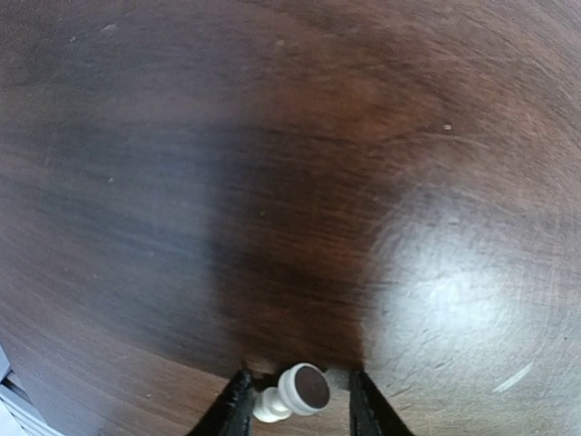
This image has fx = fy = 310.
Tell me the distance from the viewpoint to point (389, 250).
About 7.3 cm
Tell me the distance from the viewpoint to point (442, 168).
About 6.4 cm
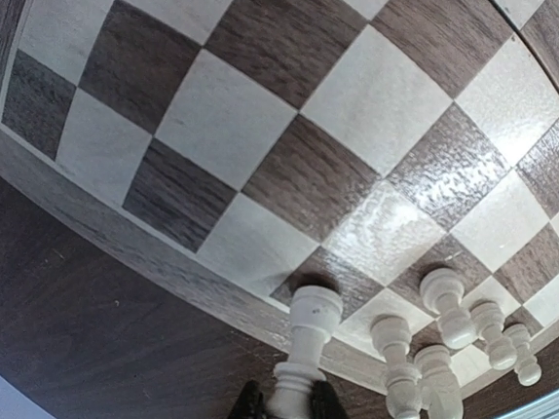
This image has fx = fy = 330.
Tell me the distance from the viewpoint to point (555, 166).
About 8.1 cm
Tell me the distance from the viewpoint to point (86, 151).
About 9.4 cm
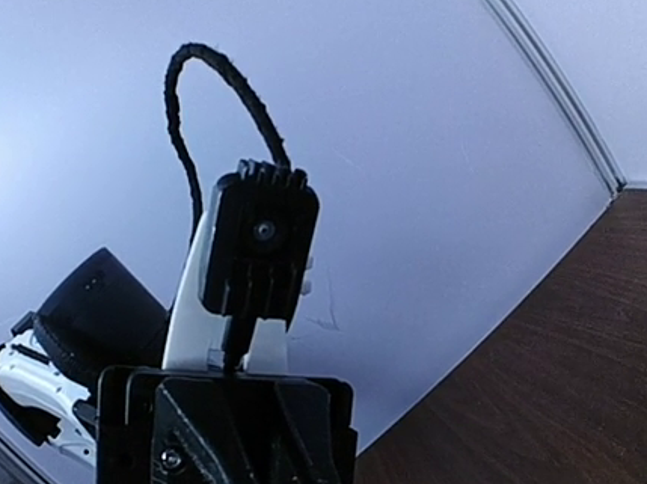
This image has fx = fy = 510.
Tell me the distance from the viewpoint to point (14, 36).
About 57.6 cm
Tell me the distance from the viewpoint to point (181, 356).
About 19.6 cm
